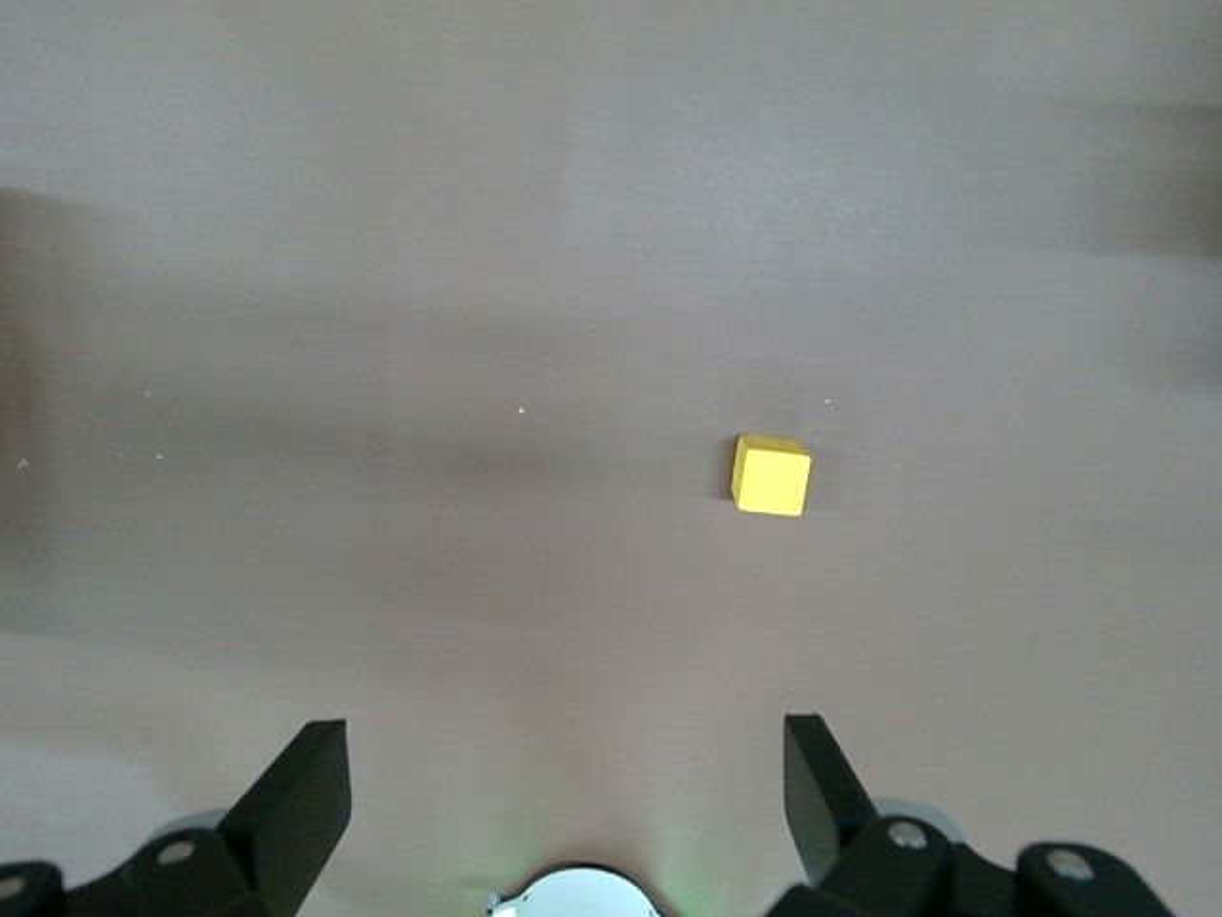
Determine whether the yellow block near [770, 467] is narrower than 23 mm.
nope
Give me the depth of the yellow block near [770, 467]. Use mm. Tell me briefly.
About 563 mm from the camera.
